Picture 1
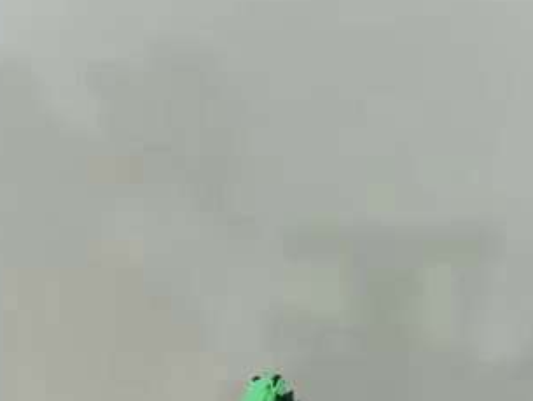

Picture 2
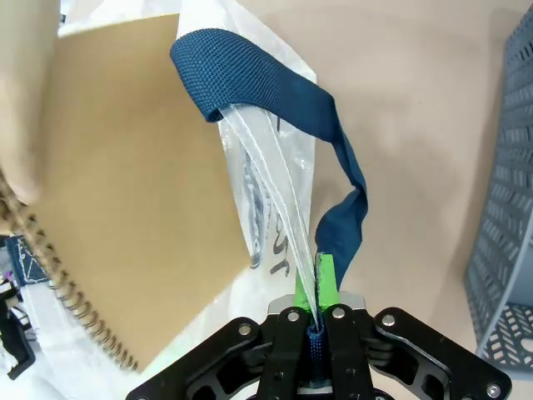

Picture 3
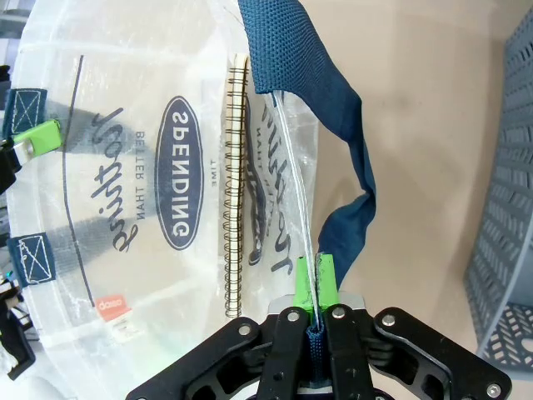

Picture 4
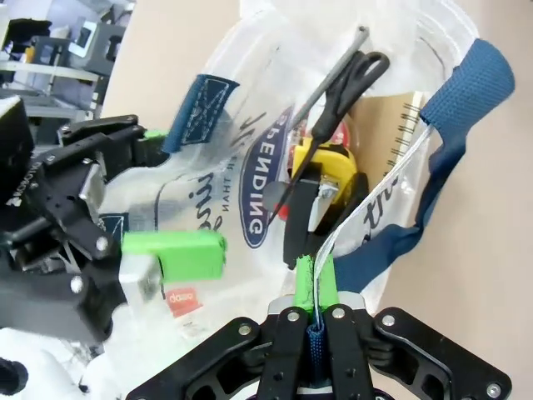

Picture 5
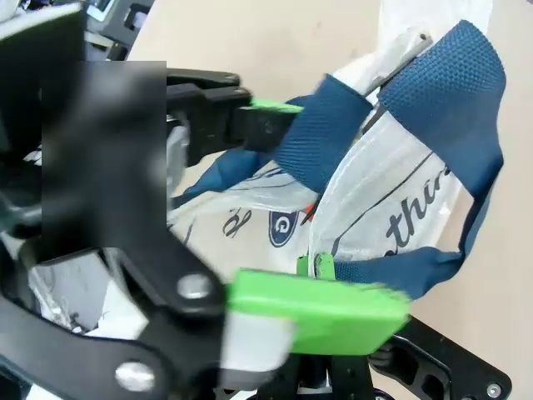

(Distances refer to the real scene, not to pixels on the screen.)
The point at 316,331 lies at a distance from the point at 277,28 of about 40.1 cm.
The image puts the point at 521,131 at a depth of 26.1 cm.
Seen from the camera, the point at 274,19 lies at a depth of 36.6 cm.
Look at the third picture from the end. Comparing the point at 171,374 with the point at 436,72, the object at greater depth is the point at 436,72.
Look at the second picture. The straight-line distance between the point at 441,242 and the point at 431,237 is 1.3 cm.
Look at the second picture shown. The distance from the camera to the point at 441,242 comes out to 28.4 cm.
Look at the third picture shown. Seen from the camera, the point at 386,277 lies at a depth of 30.6 cm.
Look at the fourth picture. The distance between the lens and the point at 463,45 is 27.6 cm.
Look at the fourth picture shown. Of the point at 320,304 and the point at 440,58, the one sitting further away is the point at 440,58.
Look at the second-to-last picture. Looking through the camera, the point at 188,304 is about 34.5 cm away.
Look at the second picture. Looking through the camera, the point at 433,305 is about 29.2 cm away.
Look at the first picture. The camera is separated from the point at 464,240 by 25.1 cm.
